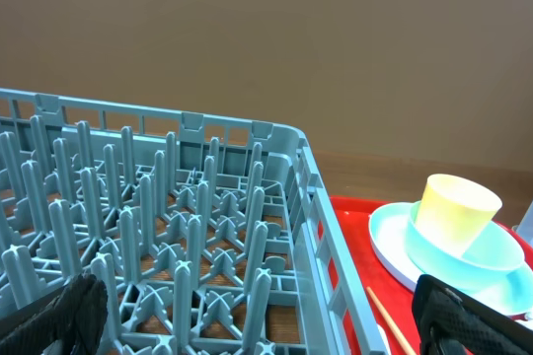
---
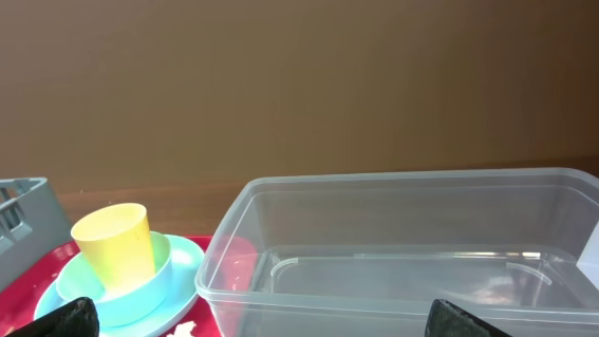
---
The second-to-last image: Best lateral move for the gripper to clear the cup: left.
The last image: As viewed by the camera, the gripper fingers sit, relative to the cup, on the right.
